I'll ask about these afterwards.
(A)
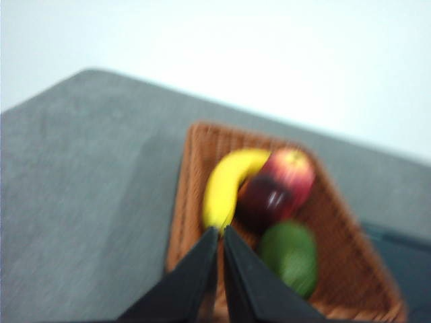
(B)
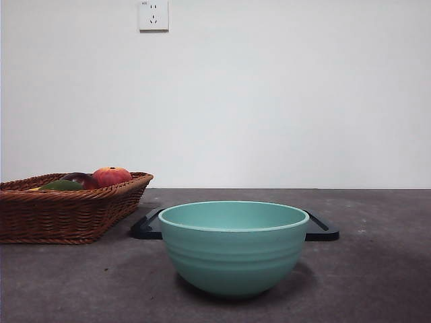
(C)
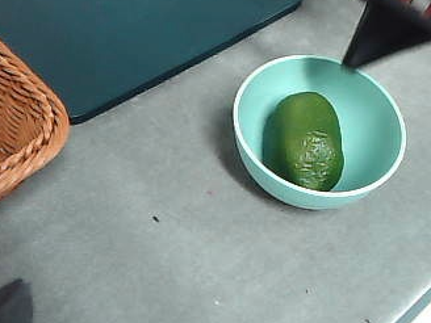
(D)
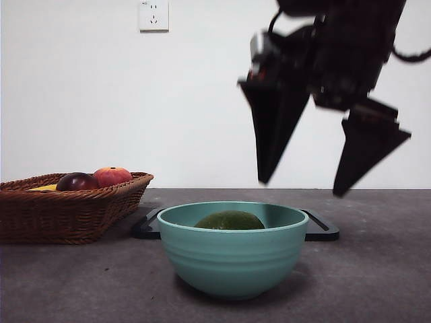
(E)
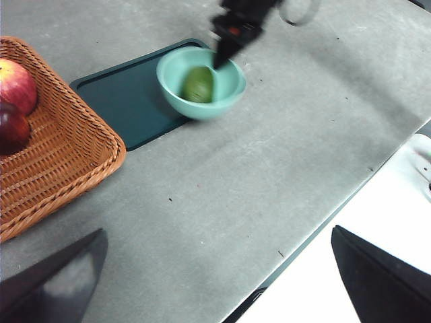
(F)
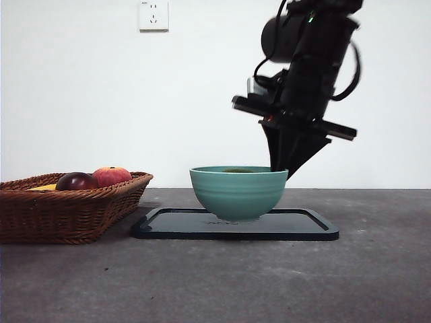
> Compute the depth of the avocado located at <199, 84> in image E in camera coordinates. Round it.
Roughly 48 cm.
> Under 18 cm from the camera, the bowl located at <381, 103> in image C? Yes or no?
No.
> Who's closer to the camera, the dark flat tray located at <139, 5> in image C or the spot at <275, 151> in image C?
The spot at <275, 151> in image C.
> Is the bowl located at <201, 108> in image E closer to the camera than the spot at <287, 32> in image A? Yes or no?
Yes.
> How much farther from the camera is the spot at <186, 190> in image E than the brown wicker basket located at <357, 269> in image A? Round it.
13 cm.
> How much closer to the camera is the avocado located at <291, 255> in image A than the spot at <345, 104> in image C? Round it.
19 cm.
